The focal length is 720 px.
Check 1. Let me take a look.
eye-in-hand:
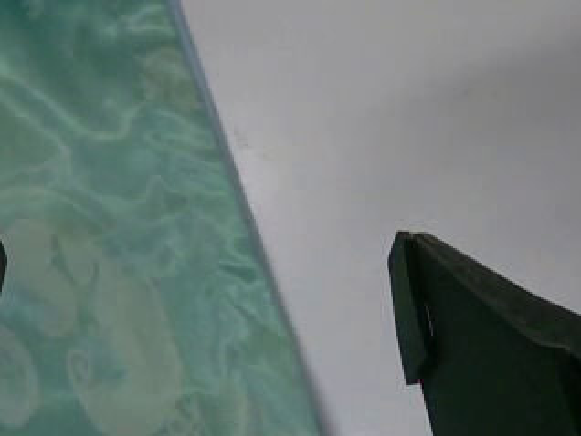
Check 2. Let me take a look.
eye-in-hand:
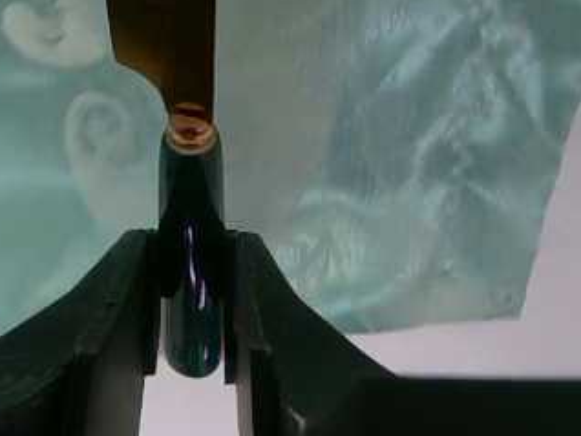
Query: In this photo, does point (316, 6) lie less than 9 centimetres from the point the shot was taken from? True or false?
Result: false
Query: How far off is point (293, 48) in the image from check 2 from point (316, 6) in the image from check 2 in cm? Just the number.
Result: 1.2
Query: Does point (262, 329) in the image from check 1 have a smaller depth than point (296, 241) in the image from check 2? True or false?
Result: false
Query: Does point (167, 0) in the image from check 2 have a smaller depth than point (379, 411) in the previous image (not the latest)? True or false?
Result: true
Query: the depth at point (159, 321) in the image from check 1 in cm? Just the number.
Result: 41.1
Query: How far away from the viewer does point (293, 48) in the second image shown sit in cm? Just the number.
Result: 17.1
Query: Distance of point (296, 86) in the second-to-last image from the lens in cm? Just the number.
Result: 38.6
